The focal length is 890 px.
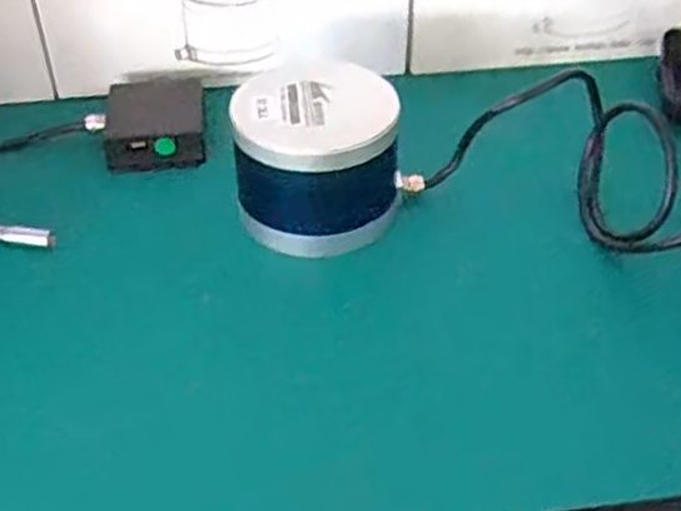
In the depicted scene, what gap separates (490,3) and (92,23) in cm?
29.3

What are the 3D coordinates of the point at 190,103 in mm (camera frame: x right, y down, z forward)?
(-105, -107, 623)

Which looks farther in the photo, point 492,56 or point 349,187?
point 492,56

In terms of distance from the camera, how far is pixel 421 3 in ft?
2.163

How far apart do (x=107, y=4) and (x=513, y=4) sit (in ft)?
0.979

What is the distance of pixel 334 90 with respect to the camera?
528 mm

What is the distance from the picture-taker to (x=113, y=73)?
65.6 cm

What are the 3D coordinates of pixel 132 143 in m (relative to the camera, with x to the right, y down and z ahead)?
(-0.140, -0.075, 0.593)

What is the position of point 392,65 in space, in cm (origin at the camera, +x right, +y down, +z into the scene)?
(4.1, -14.8, 69.1)

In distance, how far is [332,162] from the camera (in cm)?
49.4

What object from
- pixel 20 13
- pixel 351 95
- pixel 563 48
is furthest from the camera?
pixel 563 48

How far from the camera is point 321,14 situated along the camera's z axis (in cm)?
65.4

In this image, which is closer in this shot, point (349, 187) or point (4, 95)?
point (349, 187)

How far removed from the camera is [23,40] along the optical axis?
63.2cm

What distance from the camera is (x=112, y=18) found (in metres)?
0.630

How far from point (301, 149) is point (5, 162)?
9.29 inches

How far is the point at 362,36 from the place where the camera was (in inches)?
26.34

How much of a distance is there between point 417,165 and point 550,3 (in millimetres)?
160

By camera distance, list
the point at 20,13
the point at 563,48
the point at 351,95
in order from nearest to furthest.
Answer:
1. the point at 351,95
2. the point at 20,13
3. the point at 563,48

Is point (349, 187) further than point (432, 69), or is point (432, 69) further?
point (432, 69)

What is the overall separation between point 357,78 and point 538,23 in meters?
0.209

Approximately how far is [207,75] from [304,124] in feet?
0.630

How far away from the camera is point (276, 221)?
0.539m
